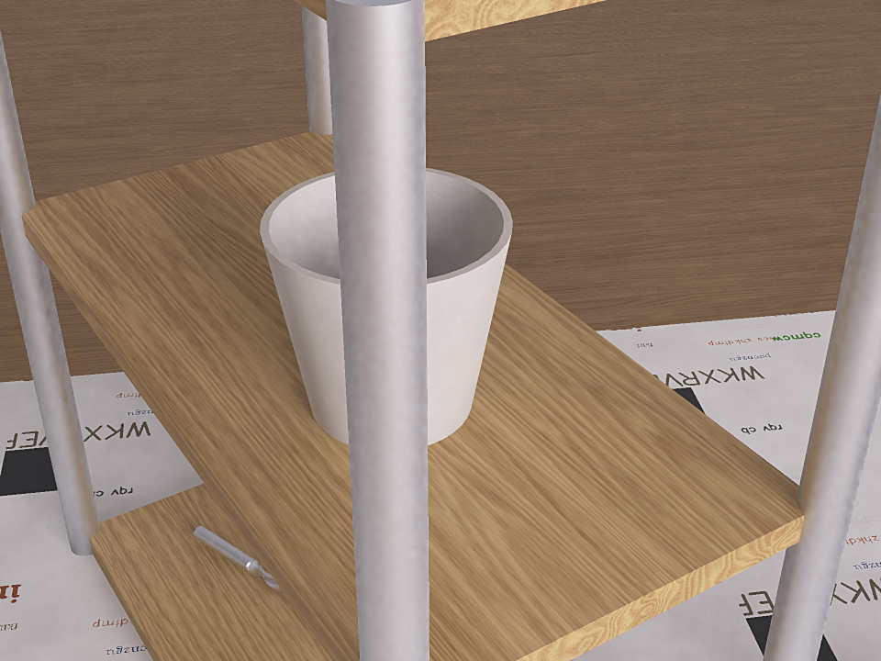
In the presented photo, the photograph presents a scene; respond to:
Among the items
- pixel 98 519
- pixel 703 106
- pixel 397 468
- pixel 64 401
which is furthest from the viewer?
pixel 703 106

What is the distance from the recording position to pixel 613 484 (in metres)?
0.434

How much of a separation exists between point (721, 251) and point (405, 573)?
2.304 meters

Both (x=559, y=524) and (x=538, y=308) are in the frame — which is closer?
(x=559, y=524)

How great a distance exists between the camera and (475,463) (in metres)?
0.443

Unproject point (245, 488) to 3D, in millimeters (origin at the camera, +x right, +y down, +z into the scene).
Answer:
(-67, 54, 432)

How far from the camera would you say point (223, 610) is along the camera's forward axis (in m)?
0.665

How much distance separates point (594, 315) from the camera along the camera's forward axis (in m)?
2.331

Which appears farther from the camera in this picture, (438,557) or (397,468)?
(438,557)

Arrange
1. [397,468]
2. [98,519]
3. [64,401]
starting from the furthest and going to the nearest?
[98,519] > [64,401] > [397,468]

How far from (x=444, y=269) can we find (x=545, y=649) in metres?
0.157

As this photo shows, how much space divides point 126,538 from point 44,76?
281.8cm

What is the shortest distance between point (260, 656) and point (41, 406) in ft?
0.570

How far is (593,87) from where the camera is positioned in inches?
126.75

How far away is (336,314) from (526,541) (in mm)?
96

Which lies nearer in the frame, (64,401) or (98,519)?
(64,401)

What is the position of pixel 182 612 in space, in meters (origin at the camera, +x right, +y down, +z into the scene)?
(-0.136, 0.149, 0.664)

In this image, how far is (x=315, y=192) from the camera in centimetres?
45.7

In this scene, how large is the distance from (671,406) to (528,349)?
64 mm

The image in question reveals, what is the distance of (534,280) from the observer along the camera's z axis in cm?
243.4

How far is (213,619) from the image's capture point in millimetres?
660

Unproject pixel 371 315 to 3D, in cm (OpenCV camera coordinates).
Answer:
(-1.5, -0.3, 26.4)

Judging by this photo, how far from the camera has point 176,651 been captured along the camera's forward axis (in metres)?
0.642
